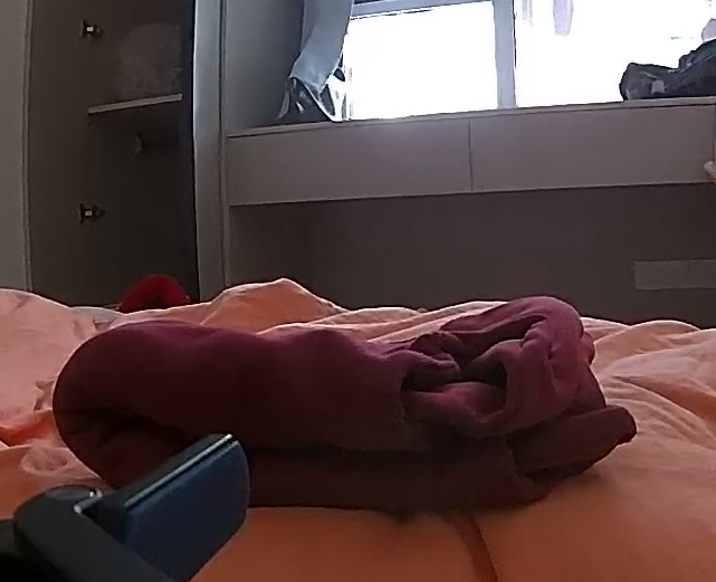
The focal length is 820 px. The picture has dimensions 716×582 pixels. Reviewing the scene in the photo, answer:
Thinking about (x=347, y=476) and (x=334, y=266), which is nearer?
(x=347, y=476)

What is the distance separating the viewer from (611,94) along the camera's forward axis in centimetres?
257.6

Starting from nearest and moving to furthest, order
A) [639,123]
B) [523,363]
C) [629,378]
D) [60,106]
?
[523,363] < [629,378] < [639,123] < [60,106]

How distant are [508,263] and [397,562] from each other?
7.243 feet

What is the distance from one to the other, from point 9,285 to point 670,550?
7.111ft

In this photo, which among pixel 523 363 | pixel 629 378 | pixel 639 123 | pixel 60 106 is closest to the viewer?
pixel 523 363

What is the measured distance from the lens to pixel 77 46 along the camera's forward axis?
234.2cm

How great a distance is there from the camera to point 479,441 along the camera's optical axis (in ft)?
1.00

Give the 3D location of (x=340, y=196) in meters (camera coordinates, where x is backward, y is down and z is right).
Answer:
(-2.116, -0.240, -0.047)

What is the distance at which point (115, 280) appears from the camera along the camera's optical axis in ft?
8.33

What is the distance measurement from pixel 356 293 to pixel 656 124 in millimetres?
1142

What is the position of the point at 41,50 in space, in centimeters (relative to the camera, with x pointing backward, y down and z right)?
(-221.8, -66.4, -93.8)

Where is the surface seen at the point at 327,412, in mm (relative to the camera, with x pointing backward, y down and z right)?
(-302, 44, -12)

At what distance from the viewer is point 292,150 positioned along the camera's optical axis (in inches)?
84.57

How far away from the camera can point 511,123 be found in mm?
1939

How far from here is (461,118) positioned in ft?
6.50

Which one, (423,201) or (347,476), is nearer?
(347,476)

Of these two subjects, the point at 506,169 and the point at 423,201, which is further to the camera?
the point at 423,201

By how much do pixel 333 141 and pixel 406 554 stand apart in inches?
73.62

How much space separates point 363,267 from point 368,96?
596 millimetres

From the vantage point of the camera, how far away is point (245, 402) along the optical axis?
31.5 cm

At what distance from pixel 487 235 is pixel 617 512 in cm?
219.4

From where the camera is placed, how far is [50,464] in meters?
0.37
